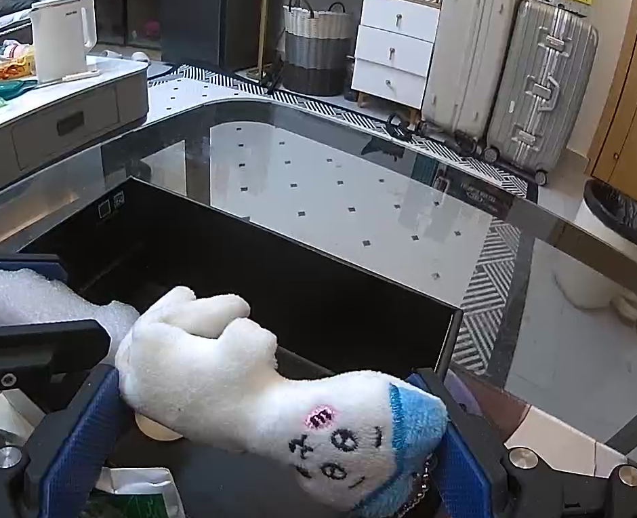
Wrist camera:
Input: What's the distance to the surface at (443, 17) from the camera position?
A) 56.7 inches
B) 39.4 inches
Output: A
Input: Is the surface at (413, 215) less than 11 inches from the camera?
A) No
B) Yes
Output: A
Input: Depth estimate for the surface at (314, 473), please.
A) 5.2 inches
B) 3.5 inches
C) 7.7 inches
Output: B
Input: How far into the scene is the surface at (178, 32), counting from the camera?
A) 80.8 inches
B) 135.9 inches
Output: A
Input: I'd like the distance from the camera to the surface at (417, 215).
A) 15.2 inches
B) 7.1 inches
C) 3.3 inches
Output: A
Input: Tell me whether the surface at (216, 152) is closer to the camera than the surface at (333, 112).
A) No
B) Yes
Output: B
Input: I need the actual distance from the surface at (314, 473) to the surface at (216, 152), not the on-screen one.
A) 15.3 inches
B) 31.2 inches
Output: A
